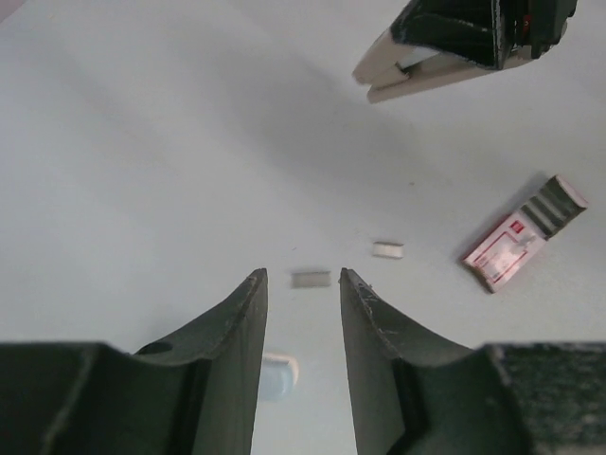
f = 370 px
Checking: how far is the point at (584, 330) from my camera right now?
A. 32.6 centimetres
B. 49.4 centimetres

A

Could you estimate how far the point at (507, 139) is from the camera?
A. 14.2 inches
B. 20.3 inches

A

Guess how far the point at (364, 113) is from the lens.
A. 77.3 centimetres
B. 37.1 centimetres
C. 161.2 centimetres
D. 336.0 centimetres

B

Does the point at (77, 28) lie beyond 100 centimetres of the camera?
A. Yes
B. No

B

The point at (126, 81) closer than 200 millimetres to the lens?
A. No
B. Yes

A

